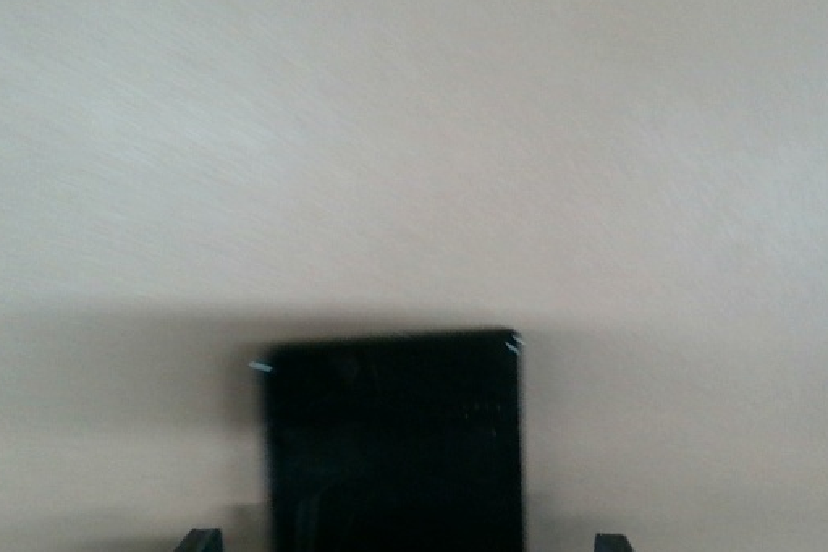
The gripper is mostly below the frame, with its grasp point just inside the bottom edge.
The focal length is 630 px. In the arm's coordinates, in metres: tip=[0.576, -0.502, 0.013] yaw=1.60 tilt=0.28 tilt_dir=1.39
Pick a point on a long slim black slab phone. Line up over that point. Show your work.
Long slim black slab phone: at (397, 505)
Where the gripper would land: (408, 541)
Error right in the image ~ -0.002 m
Error up in the image ~ 0.009 m
Image right, in the arm's axes = (cos(yaw), sin(yaw)) = (cos(1.60), sin(1.60)) = (-0.029, 1.000)
Image up, in the arm's axes = (-sin(yaw), cos(yaw)) = (-1.000, -0.029)
Move = error right * image right + error up * image up = -0.002 * (-0.029, 1.000) + 0.009 * (-1.000, -0.029) = (-0.009, -0.002) m
New position = tip + move = (0.576, -0.502) + (-0.009, -0.002) = (0.567, -0.504) m
Length of the move = sqrt((-0.009)**2 + (-0.002)**2) = 0.009 m
Lined up before the move (within 0.02 m)? 0.009 < 0.02, so yes
